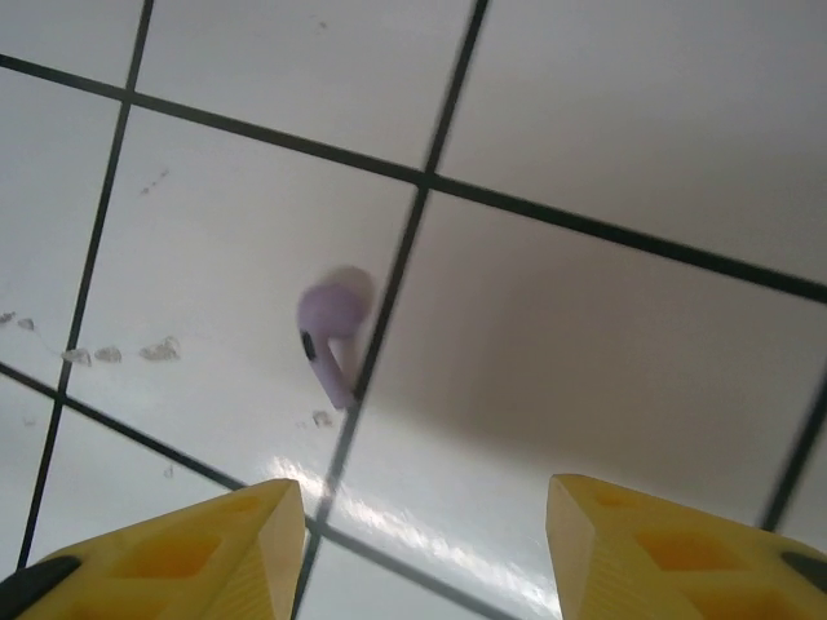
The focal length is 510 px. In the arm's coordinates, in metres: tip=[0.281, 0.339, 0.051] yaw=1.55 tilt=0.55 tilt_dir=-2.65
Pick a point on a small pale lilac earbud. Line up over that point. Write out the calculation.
Small pale lilac earbud: pixel (331, 310)
Spot straight below the gripper: (466, 450)
Error right in the picture ≈ -0.033 m
Error up in the picture ≈ 0.036 m
Picture right, in the arm's axes = (cos(yaw), sin(yaw)) = (cos(1.55), sin(1.55)) = (0.021, 1.000)
Picture up, in the arm's axes = (-sin(yaw), cos(yaw)) = (-1.000, 0.021)
Move = error right * picture right + error up * picture up = -0.033 * (0.021, 1.000) + 0.036 * (-1.000, 0.021) = (-0.037, -0.032) m
Target = tip + move = (0.281, 0.339) + (-0.037, -0.032) = (0.244, 0.307) m
Distance to move = sqrt((-0.037)^2 + (-0.032)^2) = 0.049 m
Lined up before the move (within 0.02 m)? 0.049 >= 0.02, so no
